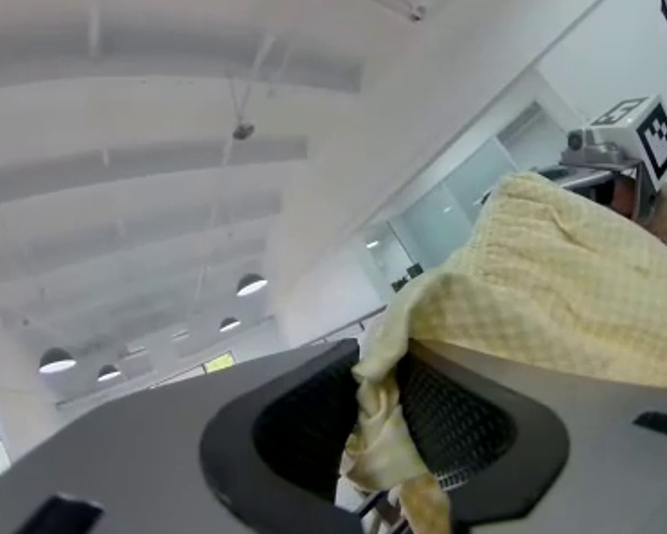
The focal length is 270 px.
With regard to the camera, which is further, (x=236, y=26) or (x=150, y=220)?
(x=150, y=220)

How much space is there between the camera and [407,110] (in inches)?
111.99

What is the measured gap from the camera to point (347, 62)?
277.5 centimetres

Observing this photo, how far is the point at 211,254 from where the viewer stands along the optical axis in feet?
18.443

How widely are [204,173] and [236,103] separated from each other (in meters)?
1.290

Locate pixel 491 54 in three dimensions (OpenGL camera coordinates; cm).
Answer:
(152.9, 204.5, -184.1)

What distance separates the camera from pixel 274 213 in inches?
222.69

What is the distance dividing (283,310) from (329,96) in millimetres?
5796

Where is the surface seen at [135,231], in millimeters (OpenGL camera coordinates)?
(-3241, 441, -4047)

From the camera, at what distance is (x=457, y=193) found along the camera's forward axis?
4774 millimetres

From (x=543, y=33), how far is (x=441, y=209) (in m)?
3.910

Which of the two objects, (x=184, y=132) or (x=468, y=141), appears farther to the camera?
(x=468, y=141)

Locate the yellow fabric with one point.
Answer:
[380, 409]

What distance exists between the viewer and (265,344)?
7553 millimetres

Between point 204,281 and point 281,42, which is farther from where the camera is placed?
point 204,281

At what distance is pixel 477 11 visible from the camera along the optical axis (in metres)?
1.702

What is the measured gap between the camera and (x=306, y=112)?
11.266ft

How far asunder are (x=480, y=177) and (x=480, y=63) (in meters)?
2.663
